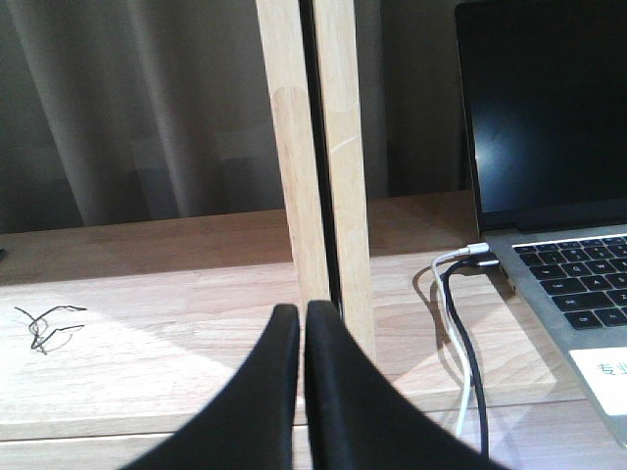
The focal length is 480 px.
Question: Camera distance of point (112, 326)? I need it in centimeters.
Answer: Maybe 40.8 cm.

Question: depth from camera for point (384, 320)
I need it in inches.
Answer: 14.8 in or so.

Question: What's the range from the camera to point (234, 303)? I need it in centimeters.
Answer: Maybe 41.8 cm.

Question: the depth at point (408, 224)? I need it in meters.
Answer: I'd say 0.511 m.

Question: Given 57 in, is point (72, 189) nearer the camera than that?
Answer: yes

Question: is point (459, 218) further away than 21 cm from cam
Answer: yes

